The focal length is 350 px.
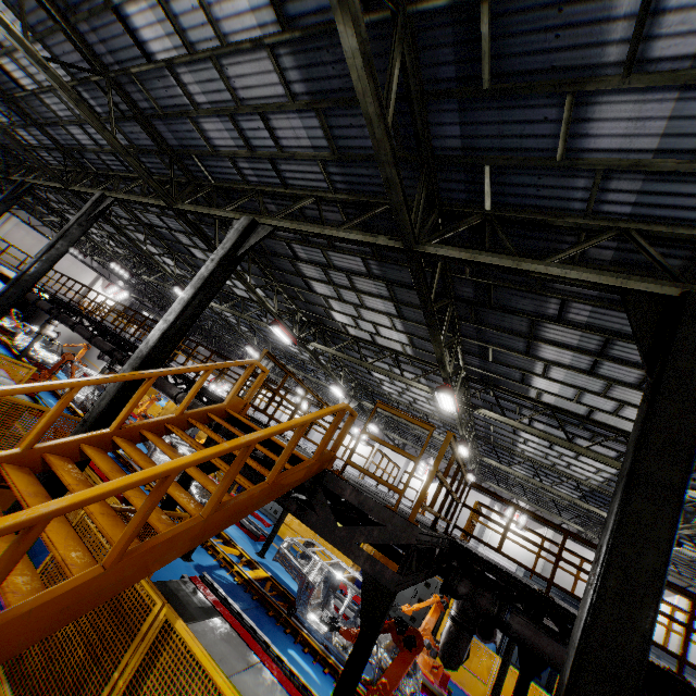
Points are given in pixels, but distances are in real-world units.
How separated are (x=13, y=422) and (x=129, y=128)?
807cm

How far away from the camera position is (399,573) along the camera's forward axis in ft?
14.4

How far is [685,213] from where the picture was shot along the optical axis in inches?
175

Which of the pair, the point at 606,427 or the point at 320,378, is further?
the point at 320,378

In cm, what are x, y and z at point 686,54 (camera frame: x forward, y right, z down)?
(328, 319, -276)

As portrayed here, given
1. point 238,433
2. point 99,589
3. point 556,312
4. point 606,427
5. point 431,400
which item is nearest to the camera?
point 99,589

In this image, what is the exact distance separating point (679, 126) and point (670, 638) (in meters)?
33.6

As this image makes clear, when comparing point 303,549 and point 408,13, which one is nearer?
point 408,13

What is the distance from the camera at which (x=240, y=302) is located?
20.1 meters

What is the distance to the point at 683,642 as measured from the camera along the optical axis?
5.92 meters

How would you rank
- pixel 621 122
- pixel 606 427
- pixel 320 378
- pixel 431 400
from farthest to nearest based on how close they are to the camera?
pixel 320 378 > pixel 431 400 > pixel 606 427 > pixel 621 122

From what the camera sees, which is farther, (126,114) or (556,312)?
(126,114)

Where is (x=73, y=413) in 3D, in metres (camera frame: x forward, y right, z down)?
(16.45, -12.98, 3.11)

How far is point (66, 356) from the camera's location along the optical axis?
1568 cm

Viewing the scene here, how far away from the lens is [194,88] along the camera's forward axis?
277 inches

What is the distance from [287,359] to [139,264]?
1311 cm

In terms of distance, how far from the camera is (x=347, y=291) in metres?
11.6

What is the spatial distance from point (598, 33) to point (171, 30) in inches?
261

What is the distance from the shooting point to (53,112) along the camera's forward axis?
36.6 ft

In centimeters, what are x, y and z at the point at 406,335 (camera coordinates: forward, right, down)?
(1205, 202, -43)

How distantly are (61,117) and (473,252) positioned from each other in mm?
14030

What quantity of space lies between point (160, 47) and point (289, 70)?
9.92 ft

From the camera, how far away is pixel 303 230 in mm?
7246
